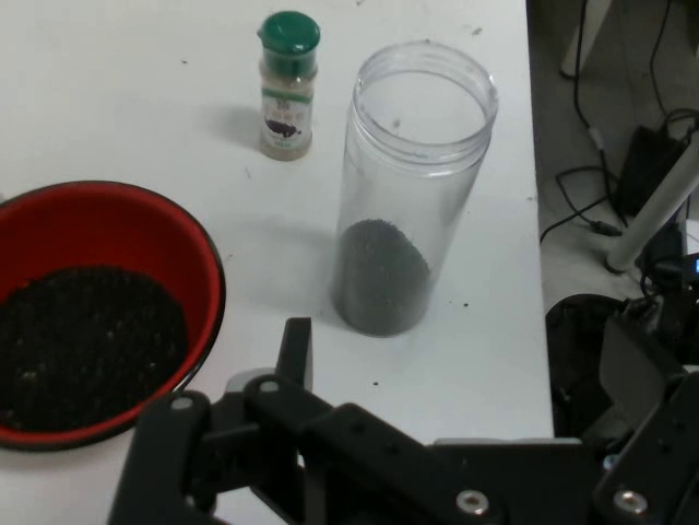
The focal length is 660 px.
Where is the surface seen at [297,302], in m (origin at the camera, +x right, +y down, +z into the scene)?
(-0.034, 0.026, 0.422)

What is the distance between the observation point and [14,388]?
345 millimetres

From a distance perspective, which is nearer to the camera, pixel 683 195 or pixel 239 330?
pixel 239 330

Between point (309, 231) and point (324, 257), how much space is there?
0.077 ft

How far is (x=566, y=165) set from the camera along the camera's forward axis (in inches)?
48.24

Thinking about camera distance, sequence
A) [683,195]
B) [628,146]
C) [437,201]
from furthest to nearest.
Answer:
1. [628,146]
2. [683,195]
3. [437,201]

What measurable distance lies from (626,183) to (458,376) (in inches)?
35.42

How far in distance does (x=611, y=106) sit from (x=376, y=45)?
906 millimetres

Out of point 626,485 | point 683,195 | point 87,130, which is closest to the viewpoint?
point 626,485

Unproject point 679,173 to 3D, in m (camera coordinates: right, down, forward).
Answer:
(0.441, -0.118, 0.893)

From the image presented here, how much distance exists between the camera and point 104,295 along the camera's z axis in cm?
39.1

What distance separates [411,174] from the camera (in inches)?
11.12

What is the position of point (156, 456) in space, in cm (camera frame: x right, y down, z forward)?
(-3.3, 3.3, 11.3)

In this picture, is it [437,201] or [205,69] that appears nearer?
[437,201]

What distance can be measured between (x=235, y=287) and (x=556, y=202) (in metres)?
0.880

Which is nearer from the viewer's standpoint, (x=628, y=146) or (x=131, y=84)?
(x=131, y=84)

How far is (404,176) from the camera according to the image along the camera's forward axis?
0.934ft

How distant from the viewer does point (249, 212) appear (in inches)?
17.97

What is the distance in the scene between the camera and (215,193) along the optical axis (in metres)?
0.463

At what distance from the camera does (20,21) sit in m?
0.536

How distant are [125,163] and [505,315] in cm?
28.2

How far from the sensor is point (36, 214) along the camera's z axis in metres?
0.381

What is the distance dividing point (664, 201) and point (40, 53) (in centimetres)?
81.4
